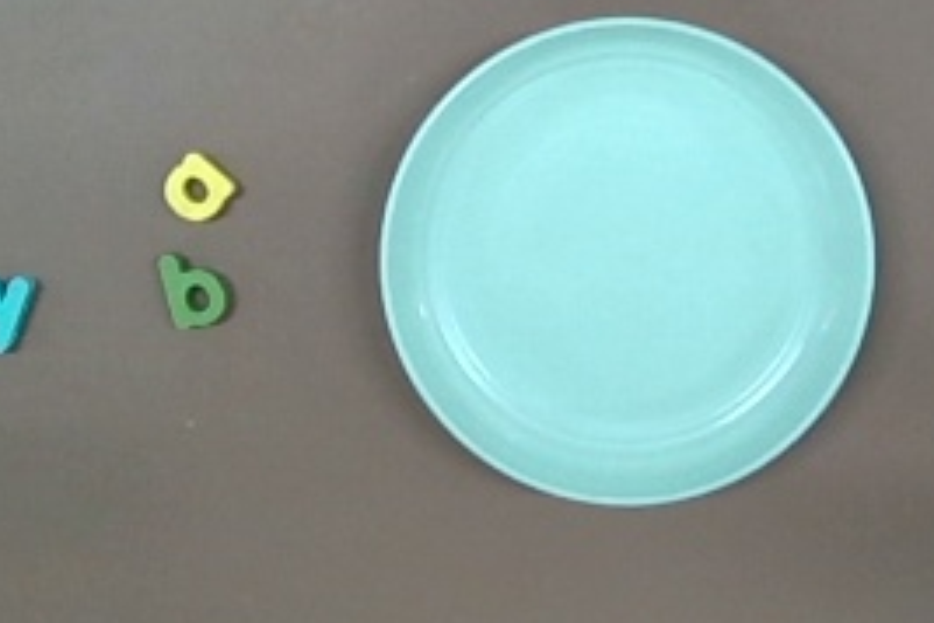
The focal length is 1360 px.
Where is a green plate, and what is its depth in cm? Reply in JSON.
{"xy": [627, 264], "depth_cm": 56.6}
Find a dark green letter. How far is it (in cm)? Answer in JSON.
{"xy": [201, 295], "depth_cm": 57.9}
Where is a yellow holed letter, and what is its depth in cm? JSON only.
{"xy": [201, 194], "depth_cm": 57.4}
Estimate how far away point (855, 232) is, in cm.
54.8
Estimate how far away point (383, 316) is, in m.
0.577
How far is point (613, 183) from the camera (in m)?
0.561
